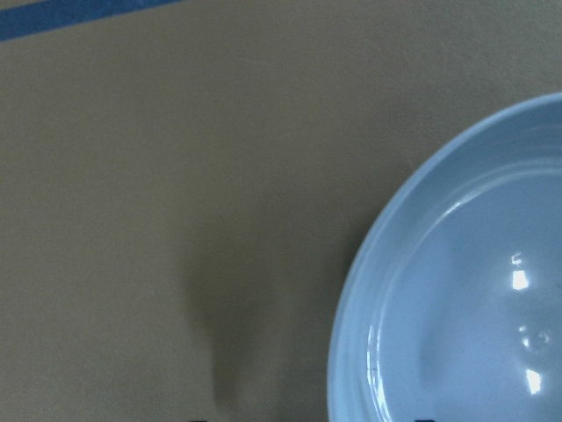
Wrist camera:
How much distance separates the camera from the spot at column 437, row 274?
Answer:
About 16.2 cm.
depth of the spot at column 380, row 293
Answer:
About 16.1 cm.
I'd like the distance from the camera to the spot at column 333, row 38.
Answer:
About 15.3 cm.
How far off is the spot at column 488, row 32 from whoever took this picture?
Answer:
About 16.3 cm.
